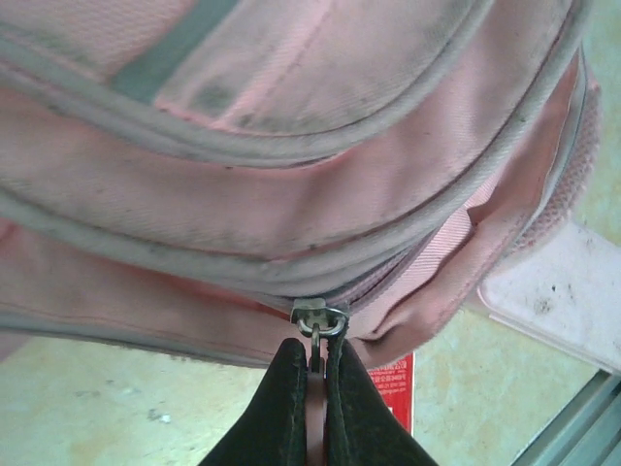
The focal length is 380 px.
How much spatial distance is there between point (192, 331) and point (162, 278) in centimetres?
2.6

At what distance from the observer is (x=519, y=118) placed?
0.122 meters

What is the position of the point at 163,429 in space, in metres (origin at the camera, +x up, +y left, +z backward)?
(-0.092, 0.067, -0.176)

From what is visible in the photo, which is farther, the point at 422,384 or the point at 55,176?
the point at 422,384

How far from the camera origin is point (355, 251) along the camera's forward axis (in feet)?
0.372

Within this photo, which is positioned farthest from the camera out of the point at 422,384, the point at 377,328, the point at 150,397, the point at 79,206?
the point at 422,384

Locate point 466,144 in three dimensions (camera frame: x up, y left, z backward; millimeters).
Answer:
(28, -51, -121)

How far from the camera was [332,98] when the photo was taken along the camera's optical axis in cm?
11.9

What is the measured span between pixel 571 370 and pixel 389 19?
0.304m

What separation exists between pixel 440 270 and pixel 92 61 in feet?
0.442

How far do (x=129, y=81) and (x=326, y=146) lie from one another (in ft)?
0.200

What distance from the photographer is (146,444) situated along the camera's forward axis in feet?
0.567

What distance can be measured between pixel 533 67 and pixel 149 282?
15.2 centimetres

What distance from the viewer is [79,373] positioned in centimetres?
16.6

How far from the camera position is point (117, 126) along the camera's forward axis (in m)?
0.110

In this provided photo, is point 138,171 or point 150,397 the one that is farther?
point 150,397

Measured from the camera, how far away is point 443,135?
0.400 ft

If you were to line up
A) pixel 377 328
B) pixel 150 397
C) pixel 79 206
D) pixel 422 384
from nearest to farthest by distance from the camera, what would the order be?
1. pixel 79 206
2. pixel 377 328
3. pixel 150 397
4. pixel 422 384

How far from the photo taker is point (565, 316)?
0.254 meters

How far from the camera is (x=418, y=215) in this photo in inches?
4.65

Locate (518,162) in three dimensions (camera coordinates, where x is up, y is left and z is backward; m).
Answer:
(0.028, -0.084, -0.151)

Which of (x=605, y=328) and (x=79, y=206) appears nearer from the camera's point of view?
(x=79, y=206)
